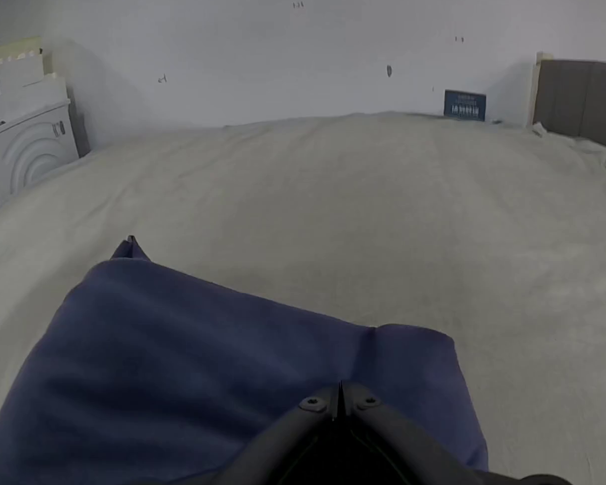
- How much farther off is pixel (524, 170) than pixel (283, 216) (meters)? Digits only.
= 0.064
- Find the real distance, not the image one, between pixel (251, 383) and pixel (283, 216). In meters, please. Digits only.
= 0.189
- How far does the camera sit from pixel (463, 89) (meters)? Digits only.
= 0.894
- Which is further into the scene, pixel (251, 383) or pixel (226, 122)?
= pixel (226, 122)
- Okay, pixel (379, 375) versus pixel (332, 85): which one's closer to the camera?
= pixel (379, 375)
